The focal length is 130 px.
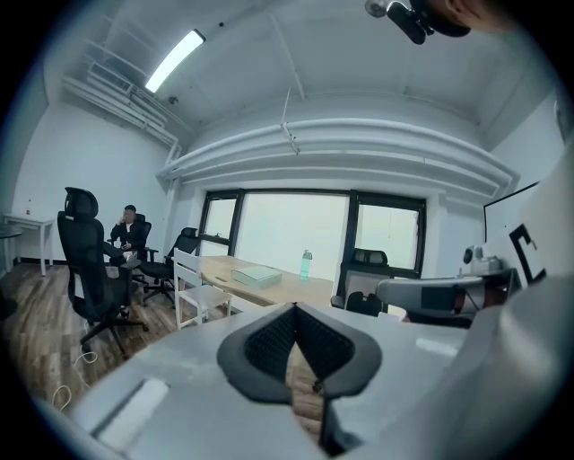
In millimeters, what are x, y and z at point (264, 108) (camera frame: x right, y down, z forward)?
(-422, -1973, 1682)

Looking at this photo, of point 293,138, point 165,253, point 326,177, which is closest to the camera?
point 293,138

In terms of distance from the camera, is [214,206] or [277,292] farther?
[214,206]

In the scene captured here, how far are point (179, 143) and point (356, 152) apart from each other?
10.853 feet

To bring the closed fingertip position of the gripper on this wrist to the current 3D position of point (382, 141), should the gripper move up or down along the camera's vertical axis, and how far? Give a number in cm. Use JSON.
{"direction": "up", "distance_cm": 82.3}

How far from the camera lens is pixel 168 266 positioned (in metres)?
1.424

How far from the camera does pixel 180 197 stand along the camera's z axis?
90.75 inches

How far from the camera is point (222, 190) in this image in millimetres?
2230

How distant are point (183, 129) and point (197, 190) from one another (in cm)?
151.6

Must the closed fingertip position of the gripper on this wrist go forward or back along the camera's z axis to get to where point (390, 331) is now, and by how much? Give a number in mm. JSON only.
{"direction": "back", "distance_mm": 60}

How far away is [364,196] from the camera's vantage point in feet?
4.681

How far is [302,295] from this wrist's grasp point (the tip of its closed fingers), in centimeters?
78.3

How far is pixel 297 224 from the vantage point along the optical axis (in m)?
1.751

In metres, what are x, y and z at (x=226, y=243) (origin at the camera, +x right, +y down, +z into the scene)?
(-1.046, 0.177, 2.075)

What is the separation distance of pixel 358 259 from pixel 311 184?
0.982 meters

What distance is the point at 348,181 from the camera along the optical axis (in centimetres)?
131.4

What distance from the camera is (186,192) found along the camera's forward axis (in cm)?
223.5

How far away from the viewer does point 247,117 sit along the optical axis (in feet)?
5.816

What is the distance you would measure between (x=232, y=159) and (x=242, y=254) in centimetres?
136.1

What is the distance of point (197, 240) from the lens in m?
1.769

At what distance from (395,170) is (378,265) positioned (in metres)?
0.986

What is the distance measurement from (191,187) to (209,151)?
4.115 ft

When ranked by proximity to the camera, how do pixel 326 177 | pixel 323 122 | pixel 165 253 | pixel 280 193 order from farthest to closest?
pixel 165 253, pixel 280 193, pixel 326 177, pixel 323 122

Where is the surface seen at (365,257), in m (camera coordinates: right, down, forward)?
(0.710, 0.239, 1.178)

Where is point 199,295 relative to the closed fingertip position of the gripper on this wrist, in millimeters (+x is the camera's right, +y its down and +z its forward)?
(-695, 422, 743)

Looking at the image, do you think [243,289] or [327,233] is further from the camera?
[327,233]

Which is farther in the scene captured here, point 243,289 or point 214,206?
point 214,206
